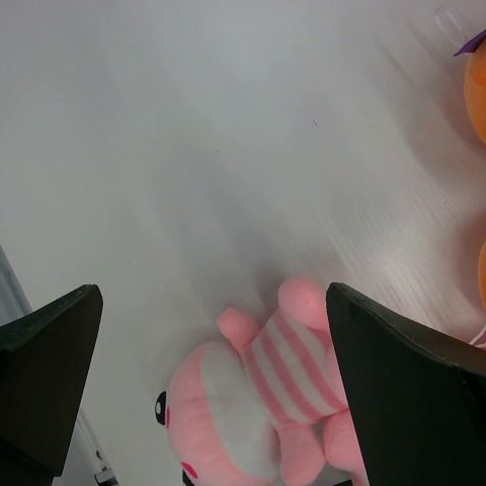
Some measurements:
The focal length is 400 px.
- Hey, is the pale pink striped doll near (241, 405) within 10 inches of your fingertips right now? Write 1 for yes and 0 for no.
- 1
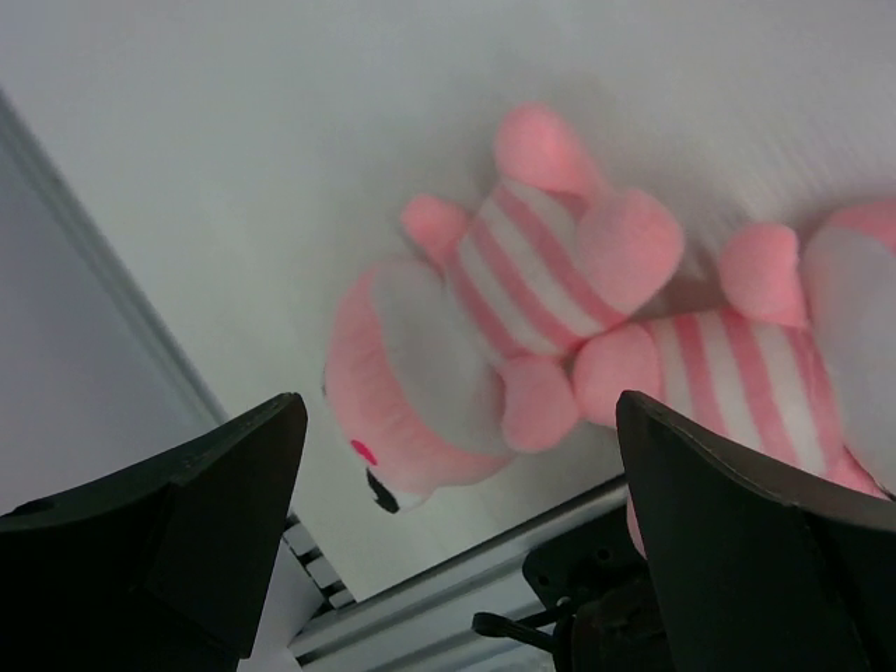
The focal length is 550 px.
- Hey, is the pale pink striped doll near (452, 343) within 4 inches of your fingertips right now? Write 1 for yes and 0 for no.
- 1
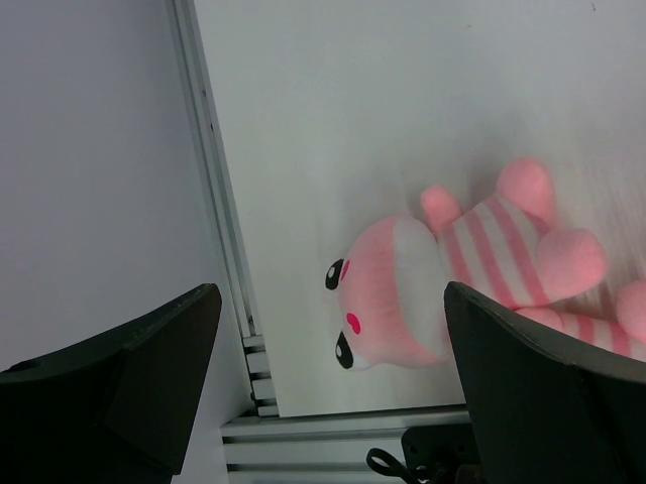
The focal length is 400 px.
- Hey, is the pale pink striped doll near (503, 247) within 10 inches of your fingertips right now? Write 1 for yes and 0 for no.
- 1
